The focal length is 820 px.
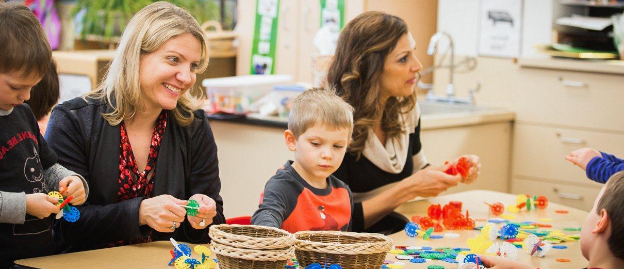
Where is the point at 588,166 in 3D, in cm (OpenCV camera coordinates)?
(86, 10, 255)

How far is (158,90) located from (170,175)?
238 mm

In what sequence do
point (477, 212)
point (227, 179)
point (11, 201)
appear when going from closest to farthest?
point (11, 201)
point (477, 212)
point (227, 179)

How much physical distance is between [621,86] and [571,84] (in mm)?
266

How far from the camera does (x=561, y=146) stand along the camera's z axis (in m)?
4.55

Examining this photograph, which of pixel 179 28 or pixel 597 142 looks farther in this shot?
pixel 597 142

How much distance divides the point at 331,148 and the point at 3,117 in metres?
0.86

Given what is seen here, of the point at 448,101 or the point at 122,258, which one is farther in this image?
the point at 448,101

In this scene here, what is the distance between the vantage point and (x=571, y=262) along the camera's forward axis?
84.9 inches

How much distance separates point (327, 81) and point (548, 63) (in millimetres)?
2026

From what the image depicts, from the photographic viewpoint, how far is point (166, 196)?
6.79 feet

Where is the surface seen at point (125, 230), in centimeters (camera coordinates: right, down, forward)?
(-48, 25, 210)

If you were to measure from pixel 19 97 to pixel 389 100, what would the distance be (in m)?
1.44

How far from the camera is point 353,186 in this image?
9.41 ft

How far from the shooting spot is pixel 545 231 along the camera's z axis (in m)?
2.48

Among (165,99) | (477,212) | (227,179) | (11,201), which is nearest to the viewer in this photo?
(11,201)

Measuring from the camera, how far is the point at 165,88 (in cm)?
219

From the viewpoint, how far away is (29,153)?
1914mm

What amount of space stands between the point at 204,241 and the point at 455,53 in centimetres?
314

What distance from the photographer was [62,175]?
2015mm

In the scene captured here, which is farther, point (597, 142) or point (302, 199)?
point (597, 142)

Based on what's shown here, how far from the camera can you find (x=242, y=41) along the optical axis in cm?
590

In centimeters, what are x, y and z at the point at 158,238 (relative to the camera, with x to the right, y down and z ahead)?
(-43, 29, 229)
